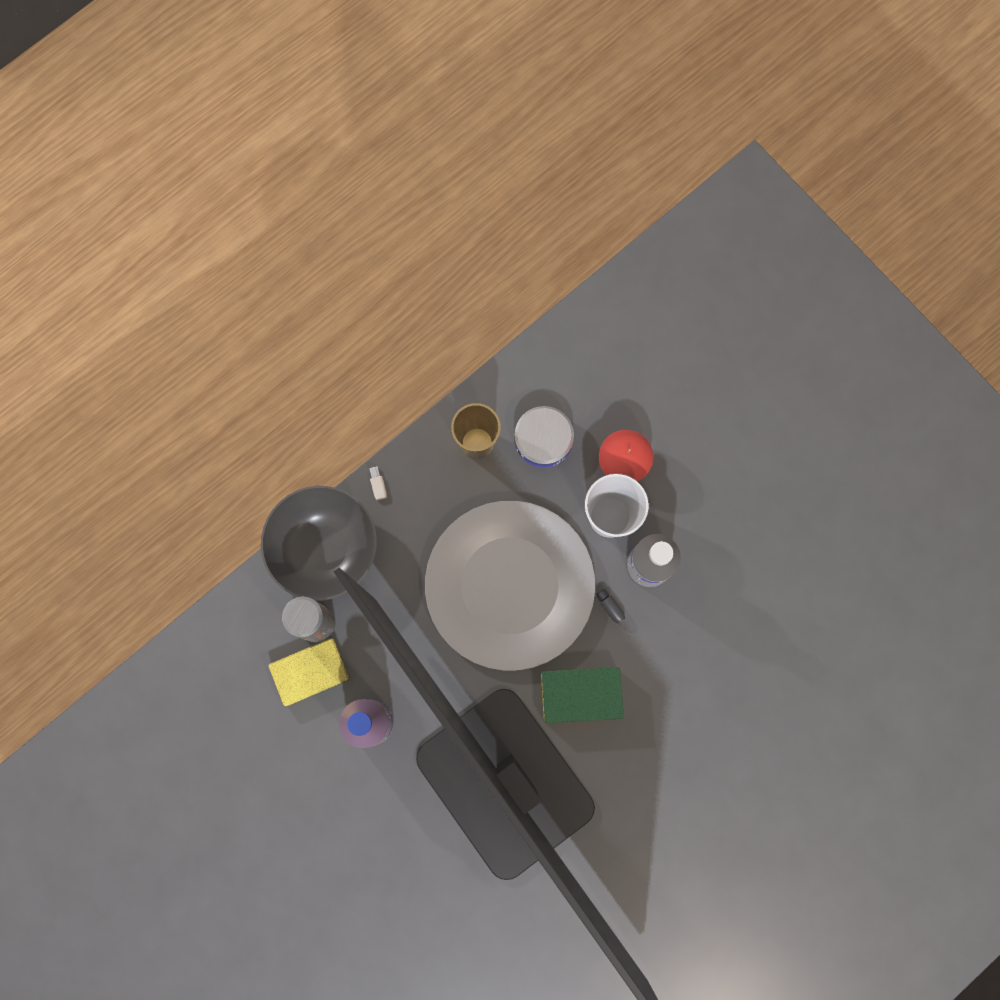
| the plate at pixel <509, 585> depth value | 5.5 feet |
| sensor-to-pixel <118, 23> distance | 9.3 feet |
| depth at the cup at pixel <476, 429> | 5.7 feet |
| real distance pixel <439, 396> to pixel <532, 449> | 3.3 feet |
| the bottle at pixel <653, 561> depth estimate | 5.1 feet |
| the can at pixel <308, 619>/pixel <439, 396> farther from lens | pixel <439, 396> |
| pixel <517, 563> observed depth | 5.6 feet |
